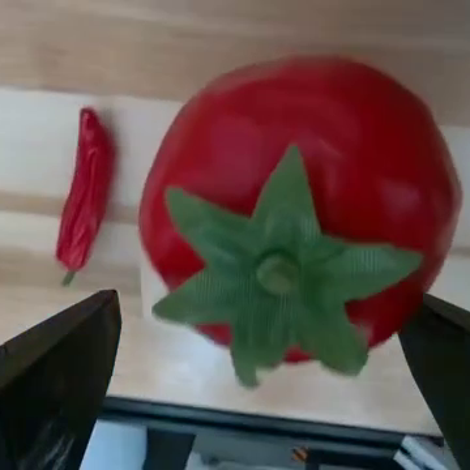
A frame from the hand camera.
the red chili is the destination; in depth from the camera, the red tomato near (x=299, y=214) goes farther
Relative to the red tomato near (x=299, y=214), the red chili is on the left in the image.
